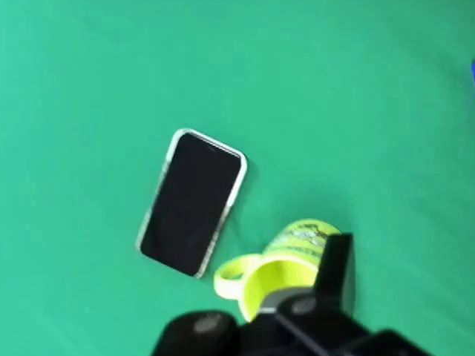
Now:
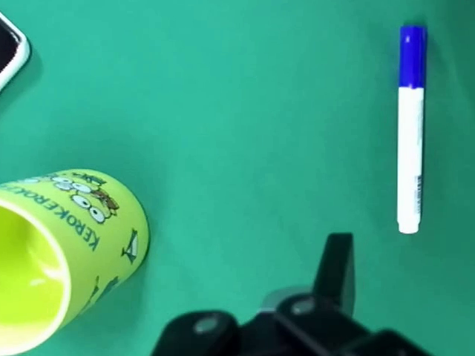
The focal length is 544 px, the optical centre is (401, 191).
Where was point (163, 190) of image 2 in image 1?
[351, 218]
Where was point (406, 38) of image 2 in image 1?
out of view
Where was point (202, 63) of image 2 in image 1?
[350, 132]
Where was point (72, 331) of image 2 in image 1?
hidden
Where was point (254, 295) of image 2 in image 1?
[429, 267]
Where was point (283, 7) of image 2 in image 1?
[389, 79]
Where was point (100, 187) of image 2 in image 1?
[317, 229]
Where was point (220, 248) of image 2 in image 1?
[398, 244]
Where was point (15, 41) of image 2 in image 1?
[238, 158]
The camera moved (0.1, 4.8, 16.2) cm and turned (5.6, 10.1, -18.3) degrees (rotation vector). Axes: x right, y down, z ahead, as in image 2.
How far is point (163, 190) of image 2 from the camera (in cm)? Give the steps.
Same point in image 1: (351, 218)
Lens distortion: small
With the camera's turn undone = (351, 218) rotated by (-5.6, -10.1, 18.3) degrees = (237, 239)
Parallax in x = 237 - 163 = 74 px
Pixels from centre = 237 - 401 = -164 px
Depth = (focal length · move right - pixels from centre · move ahead) / parallax = (544 · 0.1 - (-164) · 16.2) / 74 = (54.4 - (-2656.8)) / 74 = 2711.2 / 74 = 36.6 cm
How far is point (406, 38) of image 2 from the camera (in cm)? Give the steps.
Same point in image 1: out of view, so can't triangulate
Depth ≈ 33.2 cm
